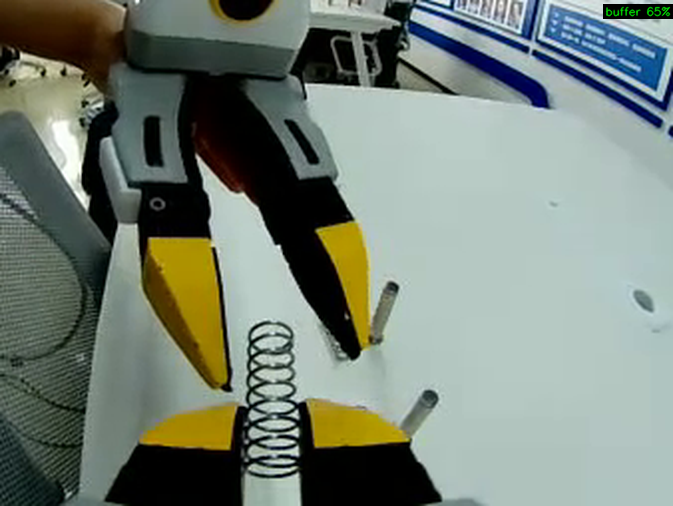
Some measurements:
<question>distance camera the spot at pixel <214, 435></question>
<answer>8.9 cm.</answer>
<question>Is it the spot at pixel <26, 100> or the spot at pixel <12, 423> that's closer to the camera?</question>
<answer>The spot at pixel <12, 423>.</answer>
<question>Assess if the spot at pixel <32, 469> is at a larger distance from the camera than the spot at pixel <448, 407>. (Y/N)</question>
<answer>N.</answer>
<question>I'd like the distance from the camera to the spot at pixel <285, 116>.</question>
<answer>17.3 cm.</answer>
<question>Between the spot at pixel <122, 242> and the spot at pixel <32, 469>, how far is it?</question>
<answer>23.5 cm.</answer>
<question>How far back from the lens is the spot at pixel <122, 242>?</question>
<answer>37.0 cm.</answer>
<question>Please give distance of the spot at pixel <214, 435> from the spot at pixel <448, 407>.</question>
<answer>24.8 cm.</answer>
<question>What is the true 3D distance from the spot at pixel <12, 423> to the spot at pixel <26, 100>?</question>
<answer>331.3 cm.</answer>
